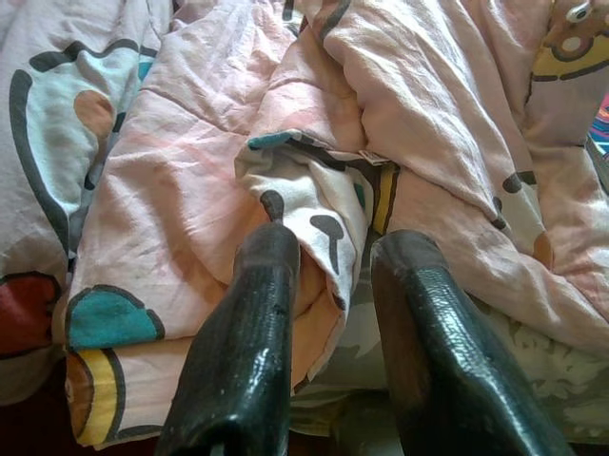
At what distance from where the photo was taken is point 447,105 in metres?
0.234

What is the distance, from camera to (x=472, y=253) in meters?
0.221

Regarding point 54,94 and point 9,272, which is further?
point 54,94

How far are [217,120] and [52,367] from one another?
0.223m

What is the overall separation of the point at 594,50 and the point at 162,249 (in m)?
0.297

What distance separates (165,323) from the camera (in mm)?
212

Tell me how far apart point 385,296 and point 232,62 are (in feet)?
0.960

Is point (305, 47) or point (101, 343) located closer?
point (101, 343)

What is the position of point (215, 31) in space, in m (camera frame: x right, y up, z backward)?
(-0.079, 0.176, -0.337)

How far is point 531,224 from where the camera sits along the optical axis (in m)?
0.240

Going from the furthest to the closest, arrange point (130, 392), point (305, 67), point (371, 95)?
point (305, 67) > point (371, 95) > point (130, 392)

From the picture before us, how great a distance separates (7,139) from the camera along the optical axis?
8.84 inches

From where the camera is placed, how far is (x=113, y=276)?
212 mm

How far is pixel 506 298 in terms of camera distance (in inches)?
8.91

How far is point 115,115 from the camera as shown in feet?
0.872

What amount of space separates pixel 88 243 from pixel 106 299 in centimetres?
3.7

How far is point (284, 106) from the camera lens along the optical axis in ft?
0.746

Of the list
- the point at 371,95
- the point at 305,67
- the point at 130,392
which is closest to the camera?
the point at 130,392

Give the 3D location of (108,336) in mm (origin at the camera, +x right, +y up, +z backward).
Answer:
(-104, -57, -202)

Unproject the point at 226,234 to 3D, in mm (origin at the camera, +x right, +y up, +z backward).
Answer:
(-47, -3, -232)

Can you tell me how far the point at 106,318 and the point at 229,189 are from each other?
10.6cm

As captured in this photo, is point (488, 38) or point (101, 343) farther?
point (488, 38)

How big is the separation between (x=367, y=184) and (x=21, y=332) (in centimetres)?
23.1
